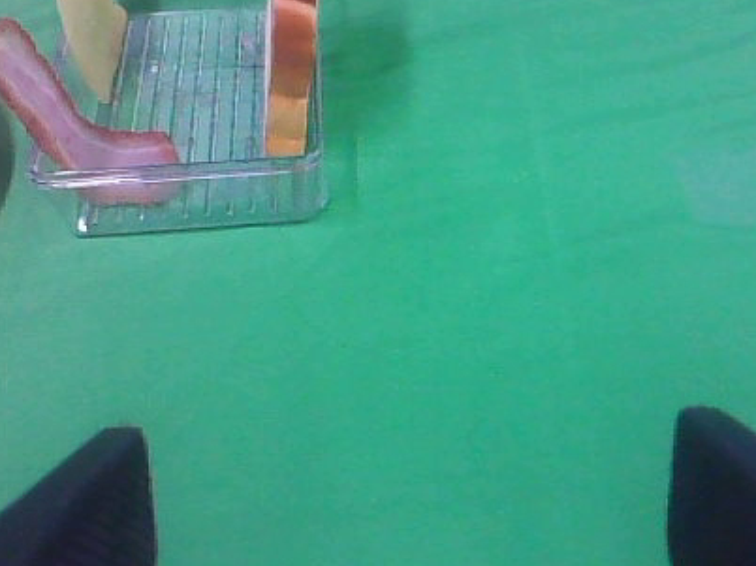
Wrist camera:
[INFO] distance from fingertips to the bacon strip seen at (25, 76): 14 inches.
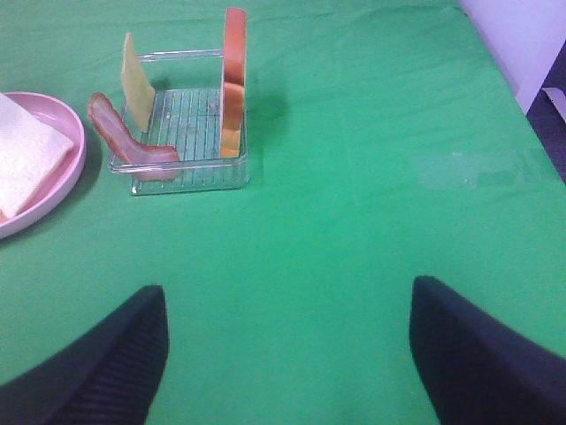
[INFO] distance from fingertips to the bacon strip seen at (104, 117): 14 inches.
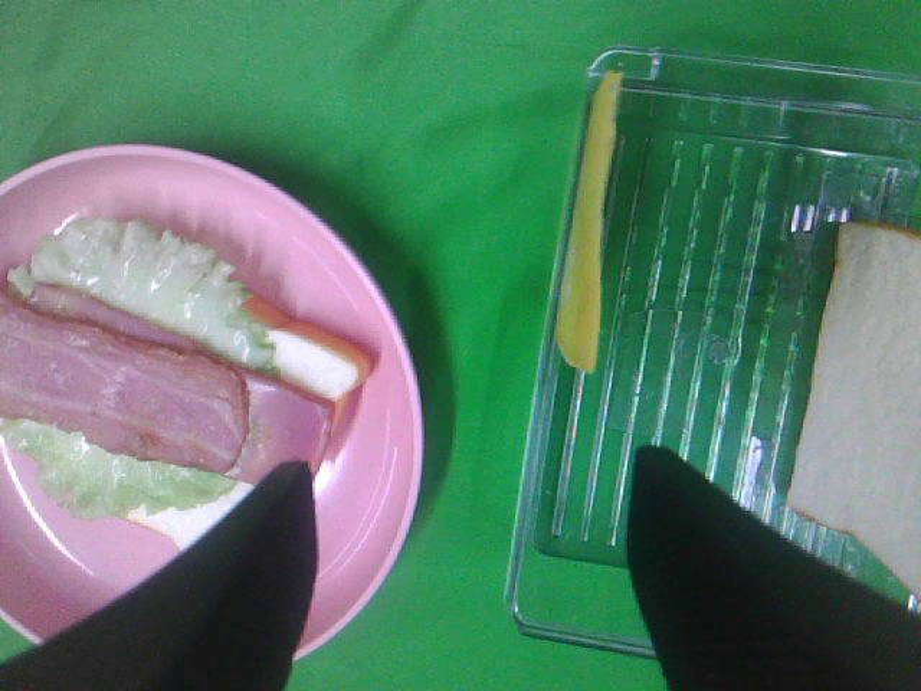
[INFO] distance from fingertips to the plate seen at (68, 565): 10 inches.
